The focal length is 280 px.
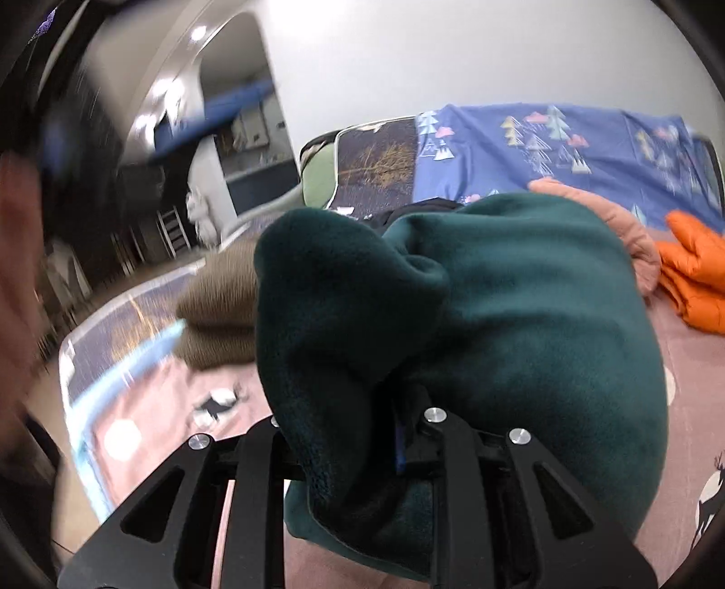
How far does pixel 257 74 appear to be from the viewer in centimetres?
259.5

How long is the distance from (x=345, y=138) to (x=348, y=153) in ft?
0.32

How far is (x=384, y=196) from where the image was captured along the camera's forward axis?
1.18 metres

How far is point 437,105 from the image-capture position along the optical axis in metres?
1.07

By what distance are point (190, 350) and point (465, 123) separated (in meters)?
1.20

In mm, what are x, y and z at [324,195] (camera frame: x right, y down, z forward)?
(-195, -541, 1416)

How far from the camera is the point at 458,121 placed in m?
0.95

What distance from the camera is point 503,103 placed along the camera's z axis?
0.82 meters

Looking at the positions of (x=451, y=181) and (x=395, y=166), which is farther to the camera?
(x=395, y=166)

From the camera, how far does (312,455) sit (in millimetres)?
75

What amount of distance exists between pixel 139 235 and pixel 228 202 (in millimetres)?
1980

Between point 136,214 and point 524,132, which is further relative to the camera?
point 136,214

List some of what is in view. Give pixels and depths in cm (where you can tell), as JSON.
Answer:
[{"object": "sweater", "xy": [521, 317]}, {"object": "brown folded knit", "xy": [218, 308], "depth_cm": 36.0}]

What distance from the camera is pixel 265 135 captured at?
3.15 m

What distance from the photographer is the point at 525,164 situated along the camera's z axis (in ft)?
2.73

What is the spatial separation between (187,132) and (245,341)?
10.869 feet

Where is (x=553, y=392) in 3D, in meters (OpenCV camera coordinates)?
(0.086, 0.043, 0.098)

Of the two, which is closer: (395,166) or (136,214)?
(395,166)
